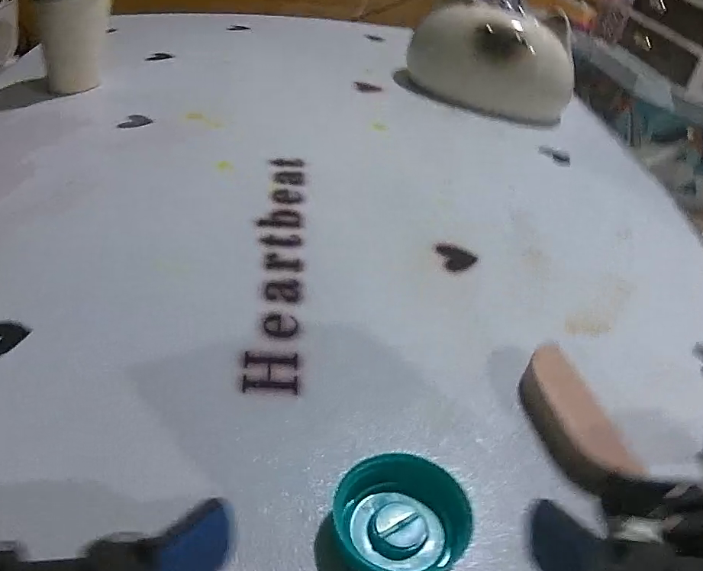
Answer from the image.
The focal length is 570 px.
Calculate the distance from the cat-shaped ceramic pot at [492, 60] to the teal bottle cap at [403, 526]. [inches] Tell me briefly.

About 18.5 inches.

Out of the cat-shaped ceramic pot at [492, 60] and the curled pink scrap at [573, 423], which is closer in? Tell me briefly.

The curled pink scrap.

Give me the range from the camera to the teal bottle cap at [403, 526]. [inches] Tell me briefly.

Somewhere near 7.3 inches.

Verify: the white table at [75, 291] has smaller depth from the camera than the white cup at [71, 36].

Yep.

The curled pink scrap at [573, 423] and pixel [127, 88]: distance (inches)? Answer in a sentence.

That's roughly 19.4 inches.

